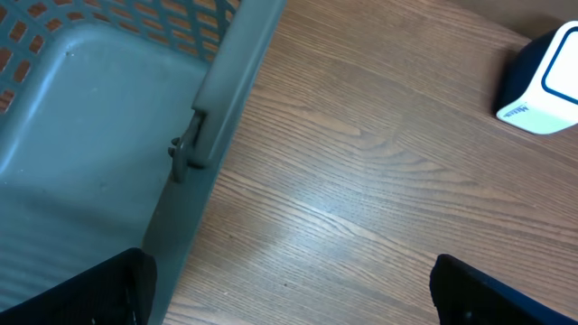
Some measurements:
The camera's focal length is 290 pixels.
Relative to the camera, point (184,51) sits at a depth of 376mm.
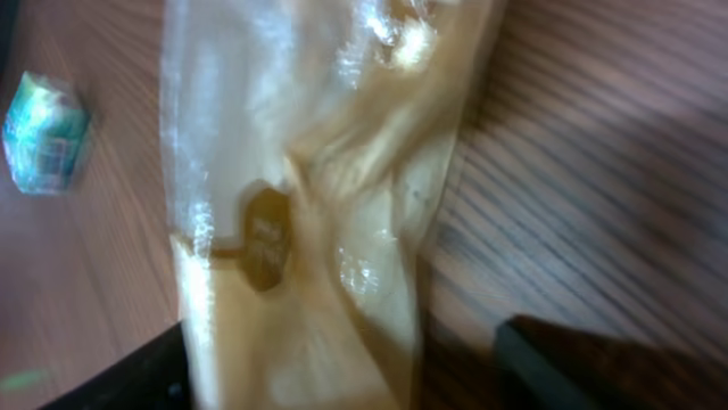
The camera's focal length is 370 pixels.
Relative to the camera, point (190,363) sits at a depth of 75mm.
